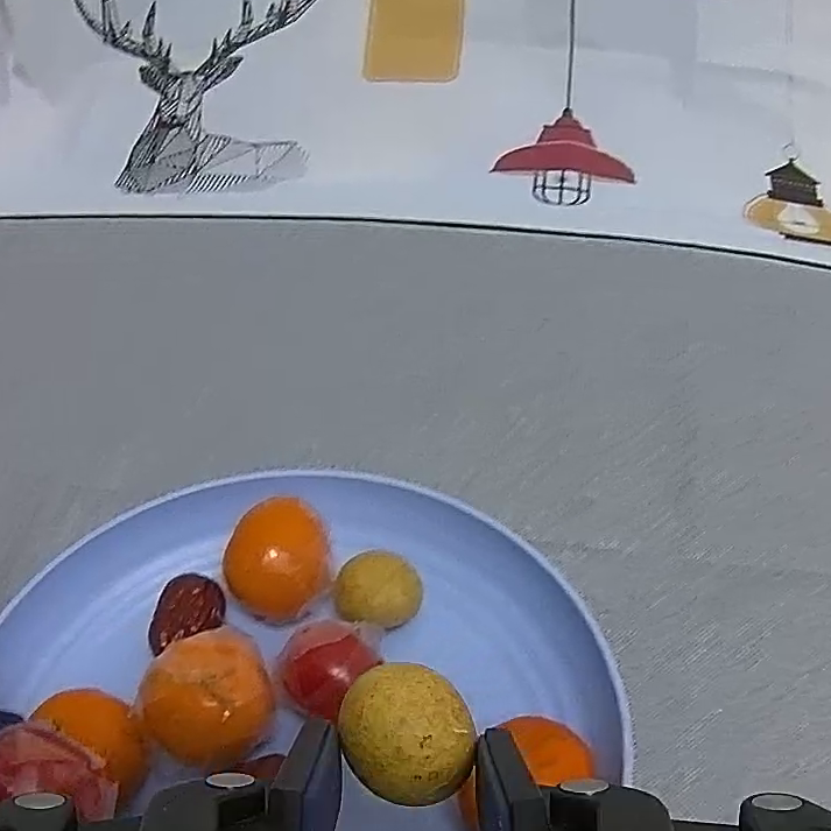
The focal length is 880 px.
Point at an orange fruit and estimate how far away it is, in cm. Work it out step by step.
Position in the image: (277, 557)
Opposite edges: (236, 600), (320, 517)
Span in the image = √((320 - 236)² + (600 - 517)²) = 118 px
Physical span ≈ 3.7 cm
Depth = focal length · physical span / span in the image = 880 · 3.7 / 118 = 27.6 cm
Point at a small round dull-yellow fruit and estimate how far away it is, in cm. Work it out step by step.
Position in the image: (374, 589)
Opposite edges: (336, 578), (422, 597)
Span in the image = √((422 - 336)² + (597 - 578)²) = 88 px
Physical span ≈ 2.8 cm
Depth = focal length · physical span / span in the image = 880 · 2.8 / 88 = 28.0 cm
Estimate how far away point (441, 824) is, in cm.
23.5
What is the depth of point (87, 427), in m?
0.359
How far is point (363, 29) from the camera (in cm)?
48.5
